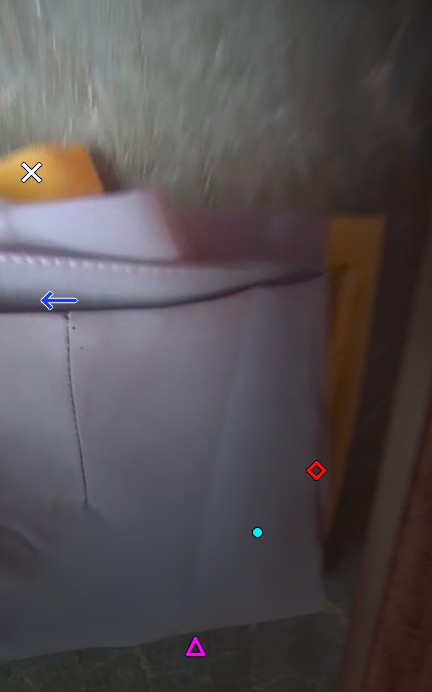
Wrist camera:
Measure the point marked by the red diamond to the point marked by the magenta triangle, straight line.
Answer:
About 0.17m.
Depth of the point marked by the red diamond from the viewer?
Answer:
About 0.21m.
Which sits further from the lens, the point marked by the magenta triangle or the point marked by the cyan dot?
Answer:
The point marked by the magenta triangle.
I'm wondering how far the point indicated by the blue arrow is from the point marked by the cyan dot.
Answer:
About 0.13m.
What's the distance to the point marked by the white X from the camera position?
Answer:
About 0.20m.
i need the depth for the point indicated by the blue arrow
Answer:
About 0.16m.
